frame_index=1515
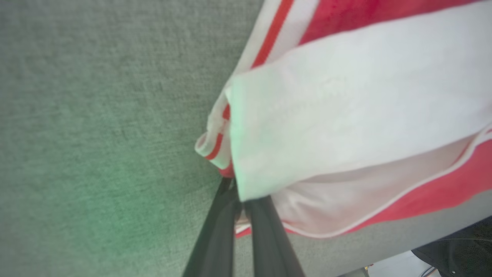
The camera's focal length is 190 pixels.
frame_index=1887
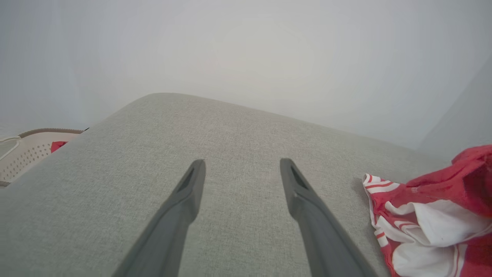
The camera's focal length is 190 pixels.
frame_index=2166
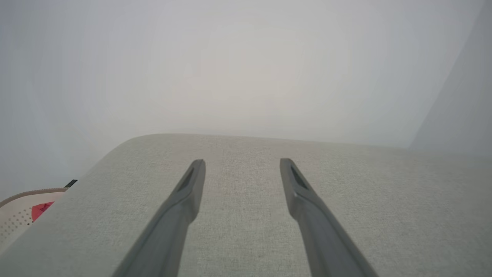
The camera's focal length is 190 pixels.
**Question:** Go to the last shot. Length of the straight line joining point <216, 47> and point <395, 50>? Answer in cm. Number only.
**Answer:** 53.9

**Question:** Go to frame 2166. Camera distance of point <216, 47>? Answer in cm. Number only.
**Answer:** 54.4

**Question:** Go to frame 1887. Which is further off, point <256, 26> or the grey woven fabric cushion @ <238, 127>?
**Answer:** point <256, 26>

